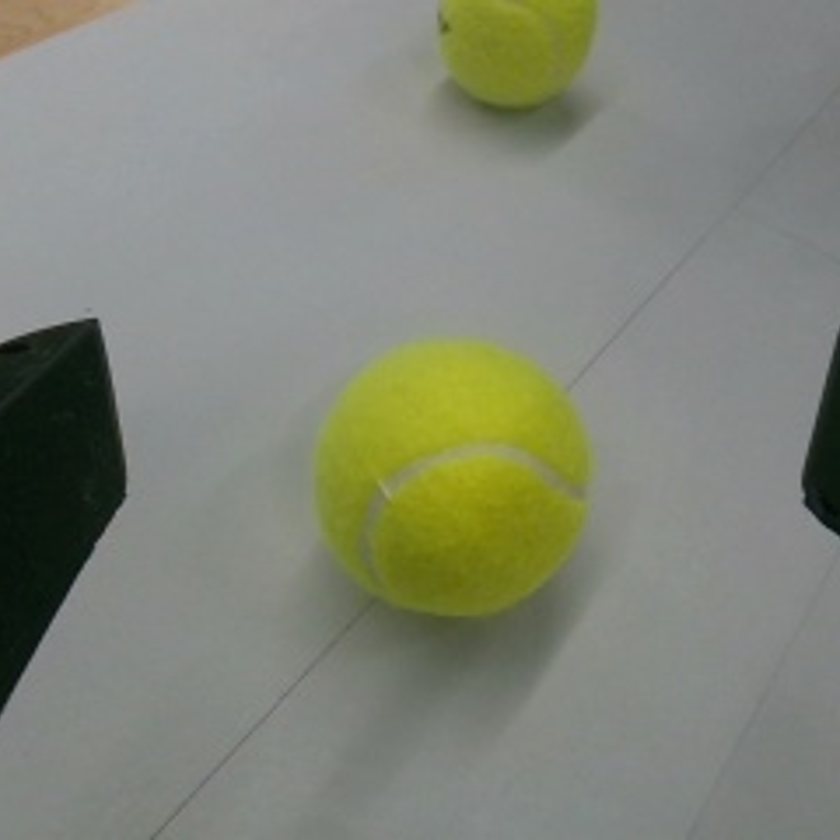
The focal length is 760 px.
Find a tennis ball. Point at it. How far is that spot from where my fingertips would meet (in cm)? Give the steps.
Where the fingertips would meet: pixel (449, 387), depth: about 10.8 cm
Tennis ball: pixel (449, 460), depth: about 15.6 cm
Forward = object depth - fingertip depth = 15.6 - 10.8 = 4.8 cm
Right of the fingertips: about 0.2 cm
Down from the fingertips: about 1.3 cm
Total distance = sqrt(forward^2 + right^2 + down^2) = sqrt(4.8^2 + 0.2^2 + 1.3^2) = 5.0 cm
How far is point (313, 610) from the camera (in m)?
0.197
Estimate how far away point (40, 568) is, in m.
0.077
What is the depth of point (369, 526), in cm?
16.2
